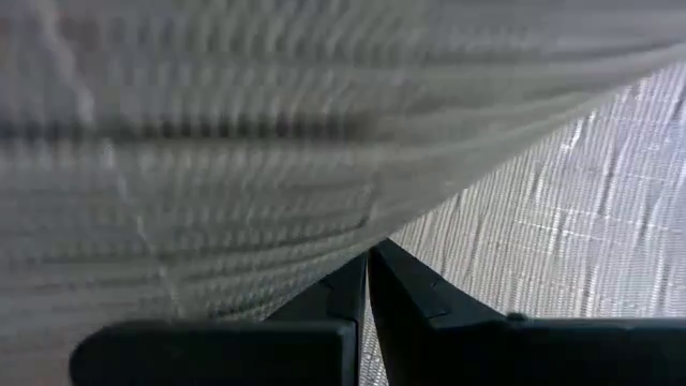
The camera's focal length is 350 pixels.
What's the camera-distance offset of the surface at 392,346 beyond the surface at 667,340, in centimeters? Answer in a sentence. The surface at 392,346 is farther by 4.2 cm.
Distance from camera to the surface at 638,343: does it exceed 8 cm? no
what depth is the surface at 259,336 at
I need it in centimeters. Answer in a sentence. It's roughly 3.4 cm from the lens.
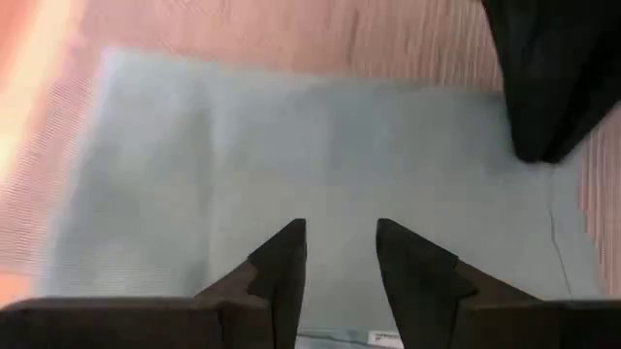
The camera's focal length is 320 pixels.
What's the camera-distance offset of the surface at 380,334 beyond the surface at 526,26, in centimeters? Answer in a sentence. The surface at 380,334 is farther by 2.0 cm.
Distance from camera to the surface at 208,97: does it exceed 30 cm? no
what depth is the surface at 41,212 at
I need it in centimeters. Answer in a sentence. It's roughly 14.2 cm from the lens.
